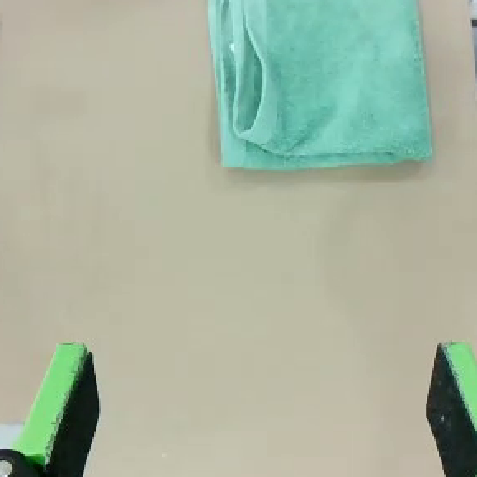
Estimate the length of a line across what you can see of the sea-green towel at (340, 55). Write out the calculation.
Actual size ≈ 17.5 cm
Opposite edges: (215, 68), (422, 48)
Size in pixels = √((422 − 215)² + (68 − 48)²) = 208 px
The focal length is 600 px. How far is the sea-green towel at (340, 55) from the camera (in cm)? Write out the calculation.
Distance from the camera = focal length × actual size / size in pixels = 600 × 17.5 / 208 = 50.5 cm
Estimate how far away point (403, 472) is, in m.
0.47
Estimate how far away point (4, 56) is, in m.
0.53
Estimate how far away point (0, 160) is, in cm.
52.7
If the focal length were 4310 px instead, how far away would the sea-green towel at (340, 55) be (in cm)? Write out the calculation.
Distance from the camera = focal length × actual size / size in pixels = 4310 × 17.5 / 208 = 362.6 cm
